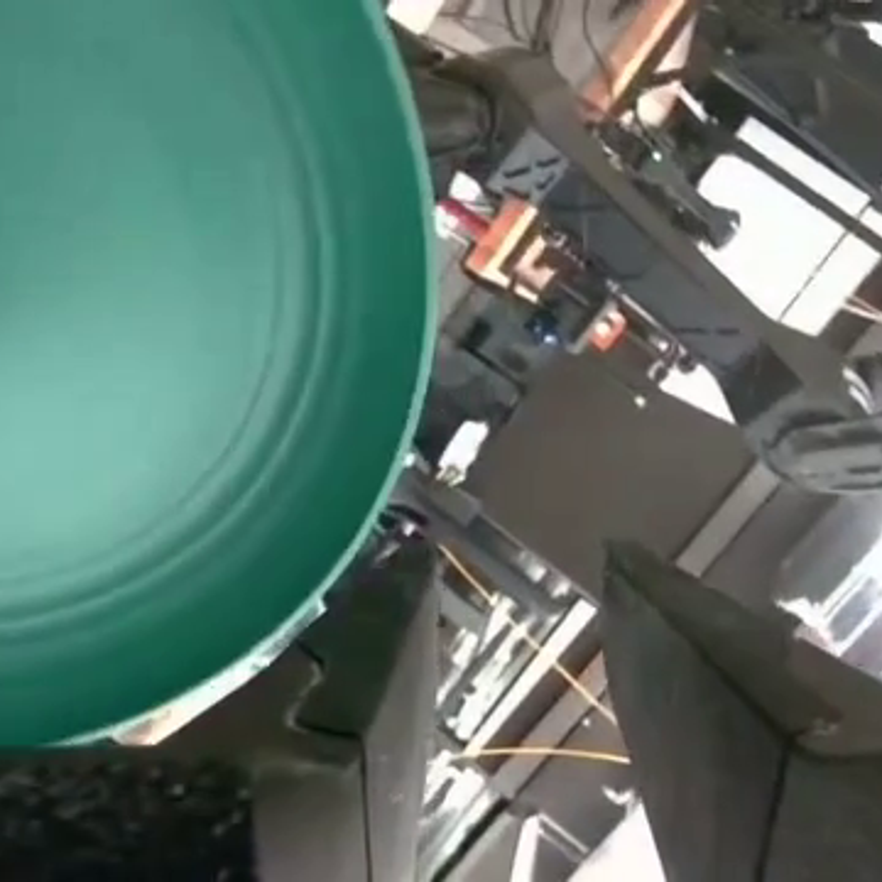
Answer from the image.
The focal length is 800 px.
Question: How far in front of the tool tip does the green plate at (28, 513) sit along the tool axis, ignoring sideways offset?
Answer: 8.6 cm

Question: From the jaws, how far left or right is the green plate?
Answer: left 12.1 cm

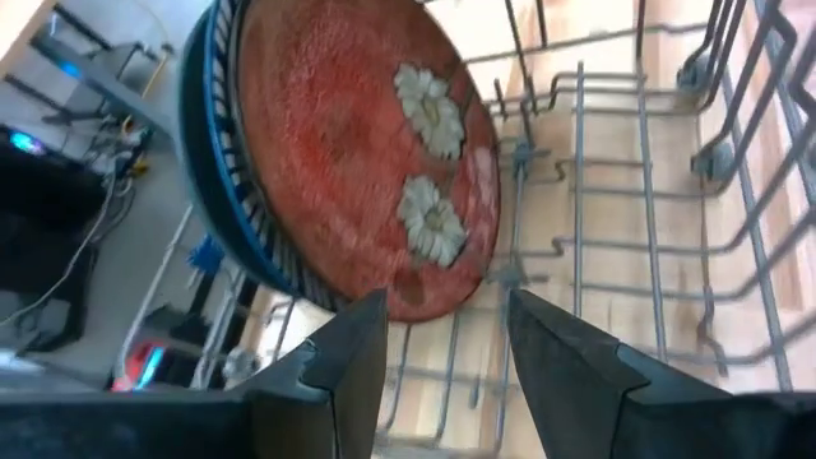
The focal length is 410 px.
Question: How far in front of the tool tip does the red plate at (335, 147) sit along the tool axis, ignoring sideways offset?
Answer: 12.6 cm

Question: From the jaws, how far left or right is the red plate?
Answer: left 5.1 cm

